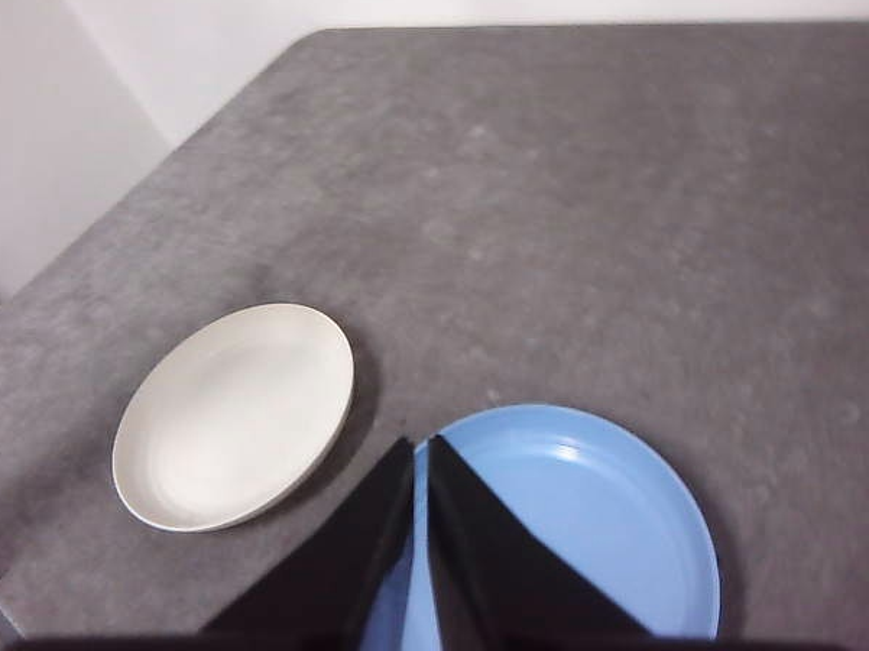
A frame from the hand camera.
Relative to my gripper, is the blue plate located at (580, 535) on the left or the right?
right
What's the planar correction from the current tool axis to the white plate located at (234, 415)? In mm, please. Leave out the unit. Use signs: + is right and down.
[-145, 200]
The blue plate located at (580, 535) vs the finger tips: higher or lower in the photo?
lower
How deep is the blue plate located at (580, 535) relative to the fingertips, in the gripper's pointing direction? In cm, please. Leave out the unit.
19.4
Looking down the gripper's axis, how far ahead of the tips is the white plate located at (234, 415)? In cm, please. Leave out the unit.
34.7
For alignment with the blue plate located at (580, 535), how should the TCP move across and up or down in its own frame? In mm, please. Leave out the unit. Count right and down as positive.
[92, 186]
